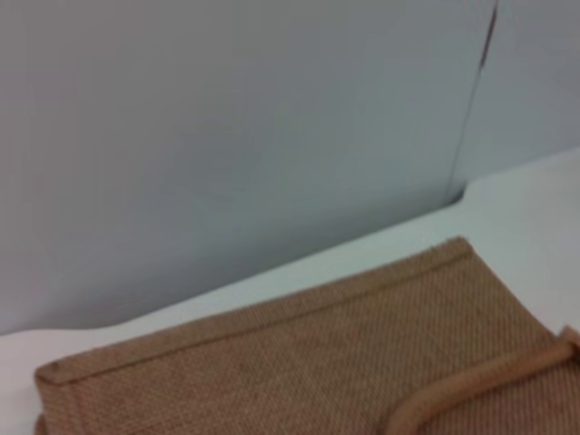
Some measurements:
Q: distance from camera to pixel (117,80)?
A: 27.4 cm
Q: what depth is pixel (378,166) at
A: 42.4 cm
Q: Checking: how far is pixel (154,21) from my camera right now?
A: 27.1 cm
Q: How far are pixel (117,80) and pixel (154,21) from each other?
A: 3.4 cm
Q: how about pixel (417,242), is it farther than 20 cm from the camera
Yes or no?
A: Yes
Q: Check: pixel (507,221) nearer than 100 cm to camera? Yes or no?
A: Yes
